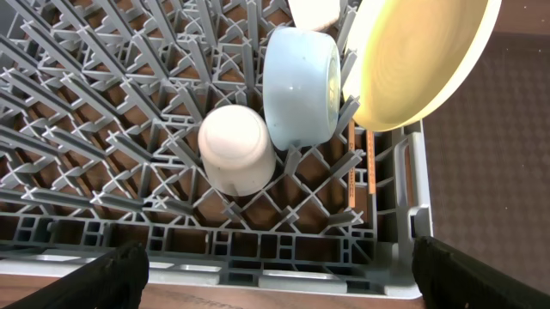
Seen from the camera, the point at (322, 257) lies at a depth of 0.298 meters.
For the point at (236, 43) versus the point at (354, 234), closer to the camera is the point at (354, 234).
Looking at the point at (176, 30) and the point at (355, 120), what sits nearer the lens is the point at (355, 120).
Measured from the camera, the point at (432, 48) is 0.242 meters away.
Measured point to point, the point at (528, 275) and the point at (322, 257) are 0.230 meters apart.
The distance between the lens and the point at (528, 275) is 0.306 meters.
